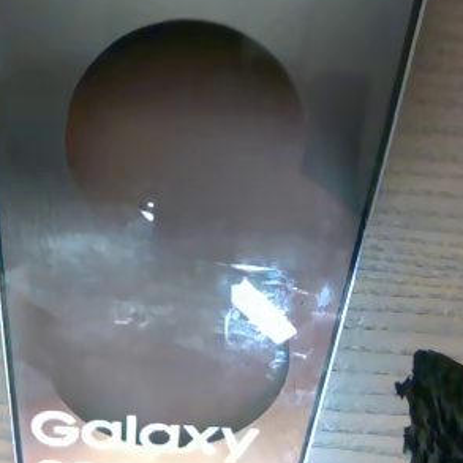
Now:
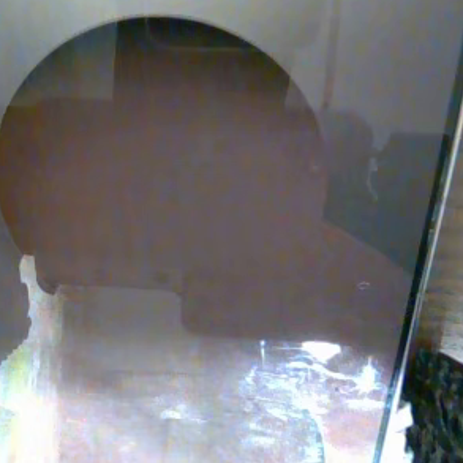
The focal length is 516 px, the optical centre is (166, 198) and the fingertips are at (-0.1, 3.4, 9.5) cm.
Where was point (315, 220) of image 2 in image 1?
[293, 173]
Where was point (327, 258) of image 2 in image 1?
[300, 202]
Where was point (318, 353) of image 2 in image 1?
[290, 273]
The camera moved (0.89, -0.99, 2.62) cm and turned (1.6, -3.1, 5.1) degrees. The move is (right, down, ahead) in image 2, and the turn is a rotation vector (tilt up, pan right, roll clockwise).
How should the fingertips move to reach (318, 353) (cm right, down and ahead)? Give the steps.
Match in image 1: (290, 273)
Lens distortion: small
With the camera's turn undone = (290, 273) rotated by (-1.6, 3.1, -5.1) degrees = (327, 276)
Disparity in y = 276 - 353 = -77 px
Pixels from centre = 276 - 198 = 78 px
Depth = (focal length * move down - pixels from centre * move ahead) / disparity = (516 * (-0.99) - 78 * 2.62) / (-77) = (-510.84 - 204.36) / (-77) = -715.2 / (-77) = 9.3 cm
Right of the camera = (x - centre x) * depth / focal length = (318 - 166) * 9.3 / 516 = 2.7 cm
Down from the camera = (y - centre y) * depth / focal length = (353 - 198) * 9.3 / 516 = 2.8 cm
Offset = (right, down, depth) - fingertips = (2.7, 2.8, 9.3) - (-0.1, 3.4, 9.5) = (2.8, -0.6, -0.2) cm
Would closing now pinch that exact spot? maybe
